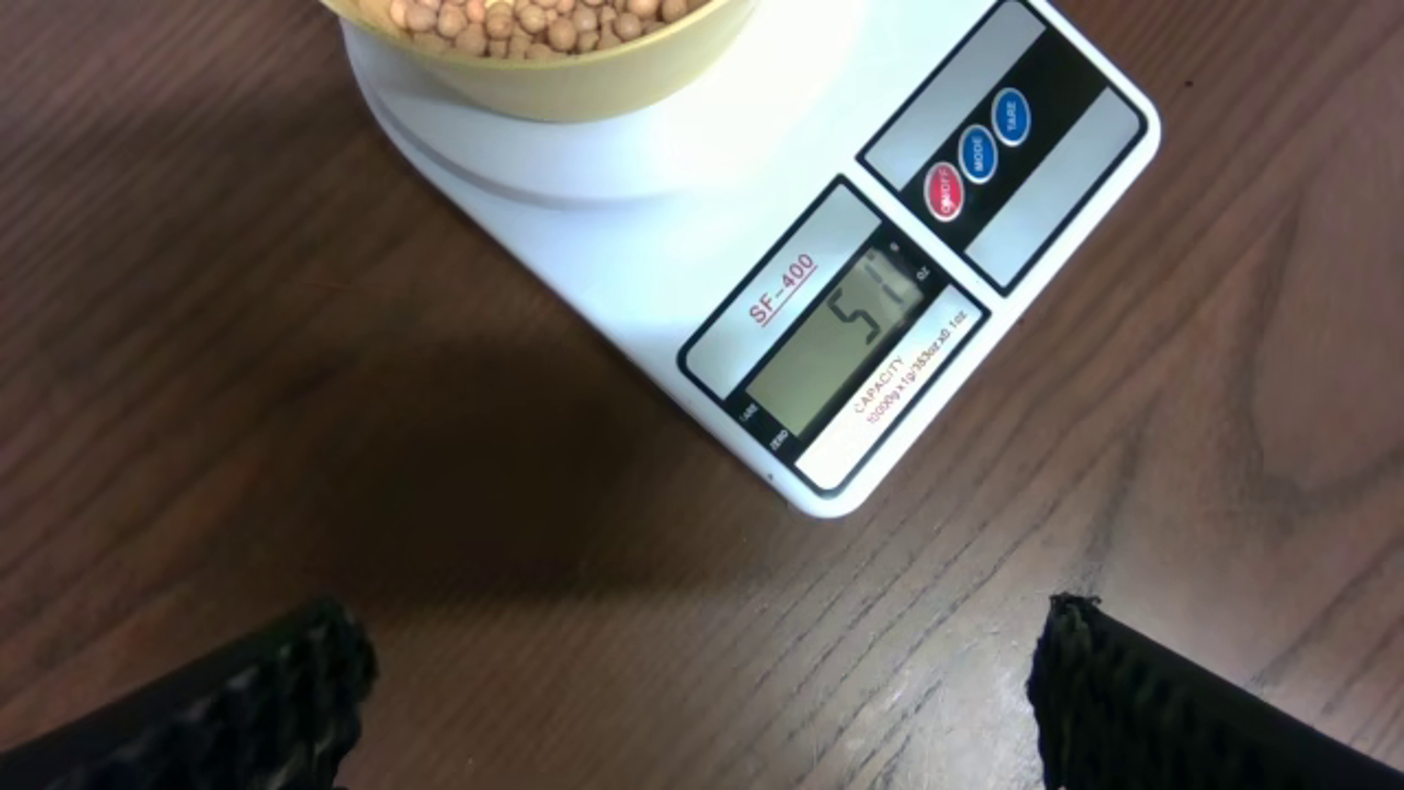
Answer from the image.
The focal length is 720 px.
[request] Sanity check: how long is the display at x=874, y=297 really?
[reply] 51 millimetres
